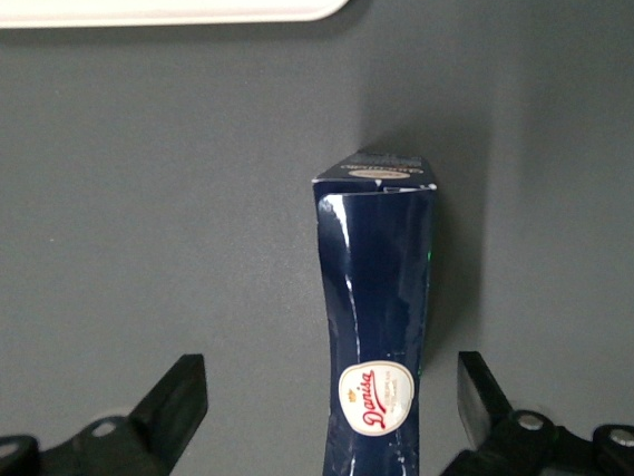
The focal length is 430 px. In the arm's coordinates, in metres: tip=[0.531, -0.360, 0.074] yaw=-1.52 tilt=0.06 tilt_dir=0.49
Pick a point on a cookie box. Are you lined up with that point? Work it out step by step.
Cookie box: pixel (376, 310)
Going straight down, the gripper lands at: (327, 352)
Offset right in the image ≈ 0.017 m
Offset up in the image ≈ 0.027 m
Image right, in the arm's axes = (cos(yaw), sin(yaw)) = (cos(-1.52), sin(-1.52)) = (0.051, -0.999)
Image up, in the arm's axes = (-sin(yaw), cos(yaw)) = (0.999, 0.051)
Move = offset right × image right + offset up × image up = 0.017 × (0.051, -0.999) + 0.027 × (0.999, 0.051) = (0.028, -0.016) m
New position = tip + move = (0.531, -0.360) + (0.028, -0.016) = (0.559, -0.376) m
Distance to move = √(0.028² + (-0.016)²) = 0.032 m
Lined up (within 0.02 m)? 0.032 ≥ 0.02, so no
